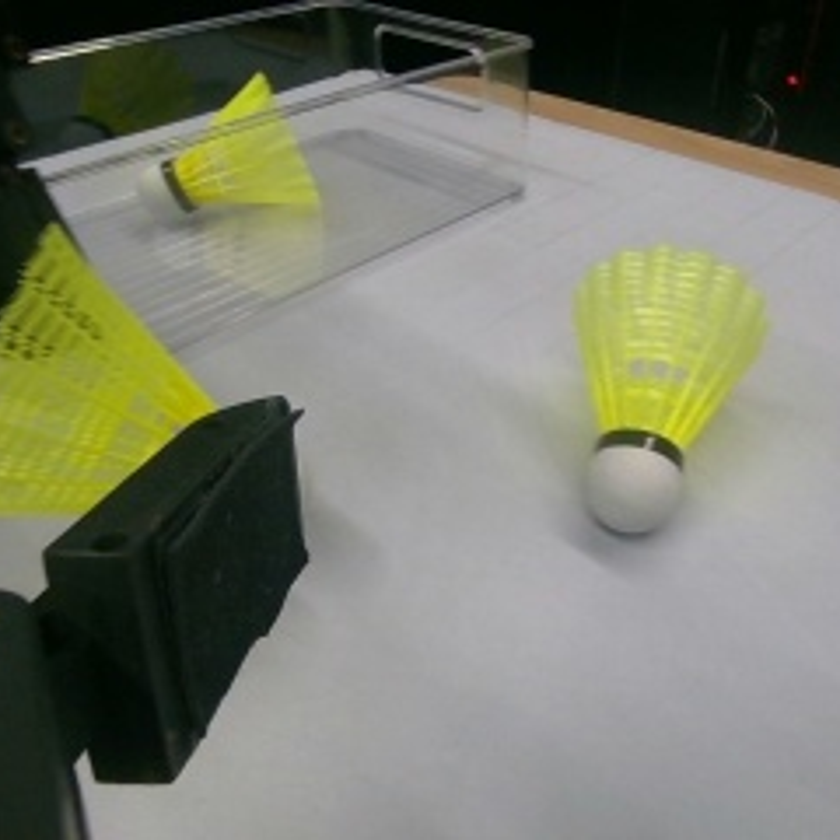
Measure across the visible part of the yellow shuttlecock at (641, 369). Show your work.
Real size: about 7.4 cm
Edge pixels: (588, 469), (704, 253)
Apparent size = sqrt((704 - 588)^2 + (469 - 253)^2) = 245 px
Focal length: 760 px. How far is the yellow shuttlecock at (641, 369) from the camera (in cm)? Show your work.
Depth = focal length * real size / apparent size = 760 * 7.4 / 245 = 23.0 cm
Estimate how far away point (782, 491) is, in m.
0.235
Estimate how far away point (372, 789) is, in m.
0.163
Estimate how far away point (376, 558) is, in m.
0.212
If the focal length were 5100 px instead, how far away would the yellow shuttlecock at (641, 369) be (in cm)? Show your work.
Depth = focal length * real size / apparent size = 5100 * 7.4 / 245 = 154.0 cm
